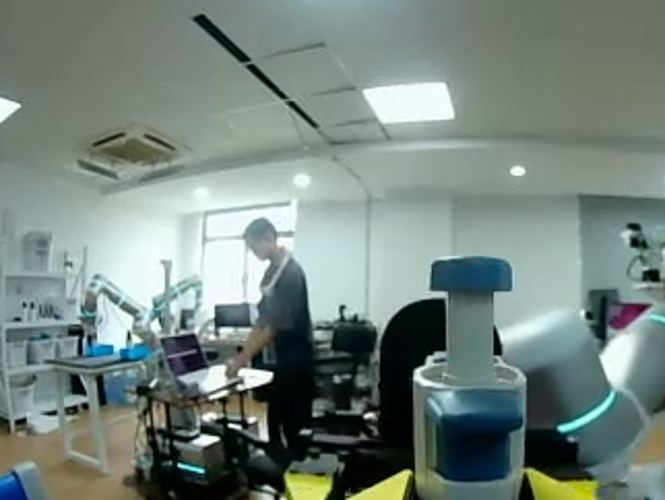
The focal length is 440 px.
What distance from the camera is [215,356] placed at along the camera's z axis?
526.4cm

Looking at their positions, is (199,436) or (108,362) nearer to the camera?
(199,436)

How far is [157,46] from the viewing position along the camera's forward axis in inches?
91.79

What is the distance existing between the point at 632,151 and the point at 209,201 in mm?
4987

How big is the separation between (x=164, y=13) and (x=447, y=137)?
2.64 m

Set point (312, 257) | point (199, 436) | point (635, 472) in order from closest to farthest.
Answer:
1. point (635, 472)
2. point (199, 436)
3. point (312, 257)

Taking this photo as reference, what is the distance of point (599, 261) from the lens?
15.093 ft

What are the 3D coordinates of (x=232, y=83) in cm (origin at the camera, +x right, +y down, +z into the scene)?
(-76.3, -115.9, 290.1)

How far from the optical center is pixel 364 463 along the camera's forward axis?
0.630 ft

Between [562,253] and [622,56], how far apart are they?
3183 mm

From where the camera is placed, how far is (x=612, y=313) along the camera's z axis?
4.30 meters

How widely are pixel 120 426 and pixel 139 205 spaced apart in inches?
117.85

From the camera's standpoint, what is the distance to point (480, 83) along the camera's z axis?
274.6 cm

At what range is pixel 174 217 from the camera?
6297 mm

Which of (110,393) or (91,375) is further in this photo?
(110,393)

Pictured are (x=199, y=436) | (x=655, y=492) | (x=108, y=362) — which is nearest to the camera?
(x=655, y=492)

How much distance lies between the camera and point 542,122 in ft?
10.58

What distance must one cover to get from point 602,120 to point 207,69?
2.99m

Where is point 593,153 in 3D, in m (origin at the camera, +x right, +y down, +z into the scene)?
(2.286, -0.953, 3.410)

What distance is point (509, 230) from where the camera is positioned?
16.350ft

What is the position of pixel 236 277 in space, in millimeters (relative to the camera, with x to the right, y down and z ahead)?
(-1382, 359, 6165)

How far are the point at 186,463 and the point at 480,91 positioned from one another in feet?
10.26

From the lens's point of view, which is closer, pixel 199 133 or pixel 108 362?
pixel 108 362
